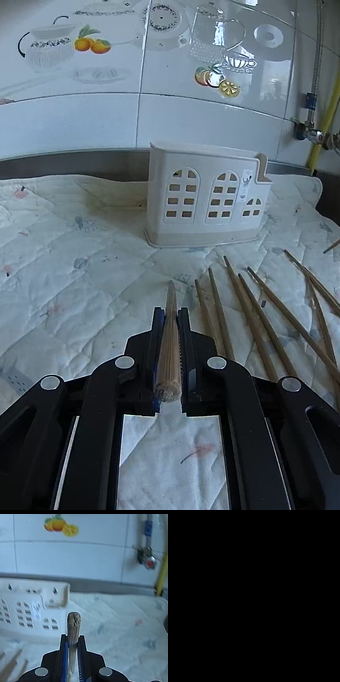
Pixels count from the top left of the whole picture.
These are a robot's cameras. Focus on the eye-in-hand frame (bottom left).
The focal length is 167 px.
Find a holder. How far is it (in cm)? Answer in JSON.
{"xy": [27, 609], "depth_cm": 36.8}
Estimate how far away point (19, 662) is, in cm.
34.9
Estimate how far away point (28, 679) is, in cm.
6.2
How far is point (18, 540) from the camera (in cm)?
47.3
